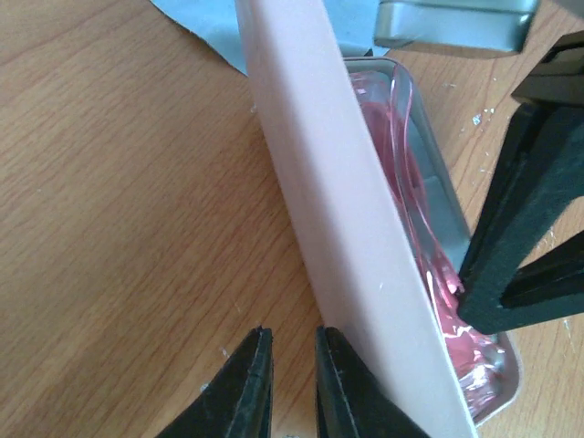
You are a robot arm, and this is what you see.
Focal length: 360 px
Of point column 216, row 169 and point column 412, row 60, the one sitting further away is point column 412, row 60.
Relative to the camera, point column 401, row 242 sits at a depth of 75 millimeters.
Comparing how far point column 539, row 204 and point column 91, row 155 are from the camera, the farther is point column 91, row 155.
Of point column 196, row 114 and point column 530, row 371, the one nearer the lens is point column 196, row 114.
